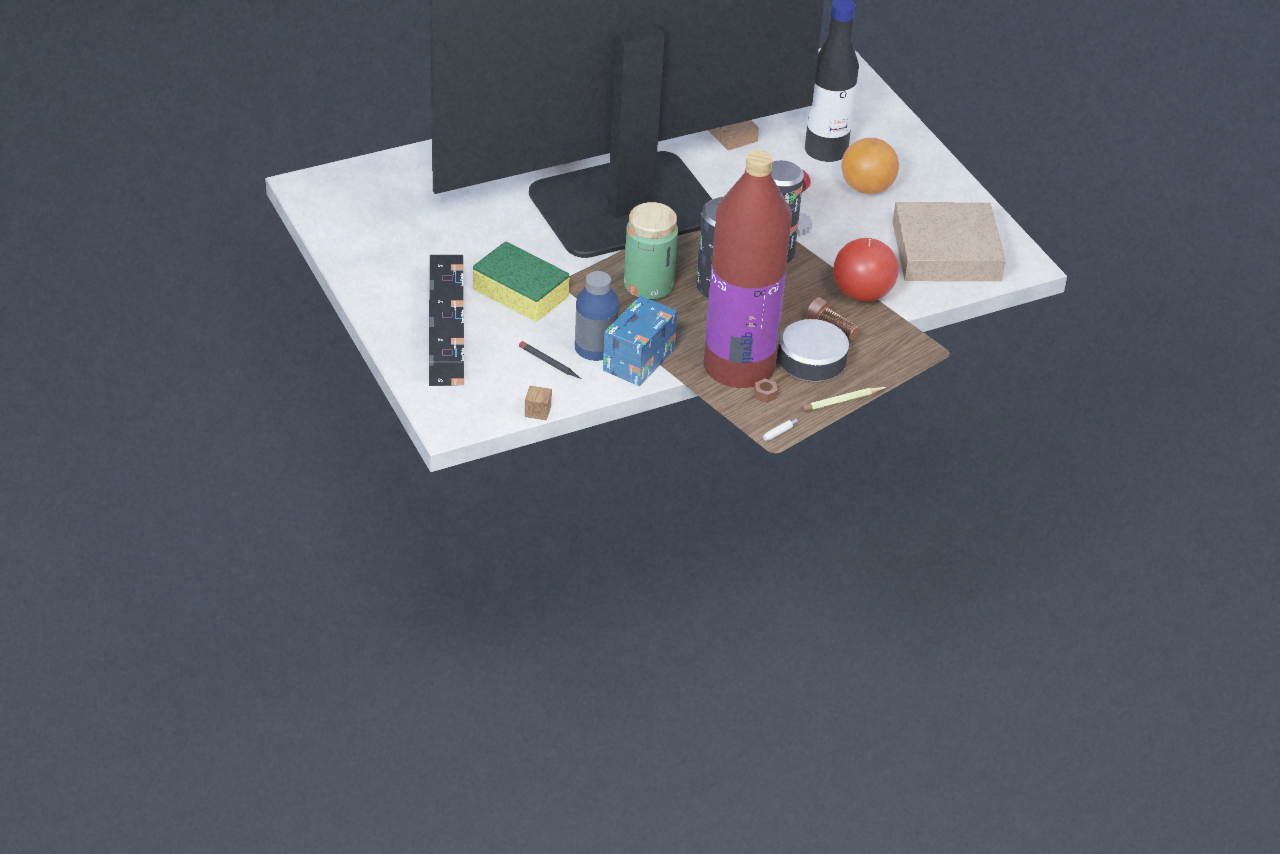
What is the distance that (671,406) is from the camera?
12.962 ft

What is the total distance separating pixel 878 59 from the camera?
4.729 meters

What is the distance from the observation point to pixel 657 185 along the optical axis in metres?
3.223

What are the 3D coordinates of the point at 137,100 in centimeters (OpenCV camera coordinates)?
(-93.3, -60.6, 451.3)

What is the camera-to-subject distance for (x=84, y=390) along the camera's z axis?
3.914 m

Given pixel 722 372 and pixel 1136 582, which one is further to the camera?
pixel 1136 582

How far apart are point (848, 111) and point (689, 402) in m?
0.829

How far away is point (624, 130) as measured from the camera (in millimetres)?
3077

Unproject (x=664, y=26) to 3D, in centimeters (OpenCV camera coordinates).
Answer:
(3.1, -49.9, 303.1)

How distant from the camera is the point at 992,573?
370.2 centimetres

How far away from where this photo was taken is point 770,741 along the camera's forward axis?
11.267 feet

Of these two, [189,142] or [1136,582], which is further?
[189,142]

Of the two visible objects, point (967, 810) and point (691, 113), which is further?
point (967, 810)

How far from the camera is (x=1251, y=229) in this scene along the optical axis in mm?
4378

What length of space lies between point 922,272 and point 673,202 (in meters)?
0.344

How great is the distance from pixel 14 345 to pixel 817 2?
5.187 feet

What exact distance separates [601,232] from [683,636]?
71.7cm

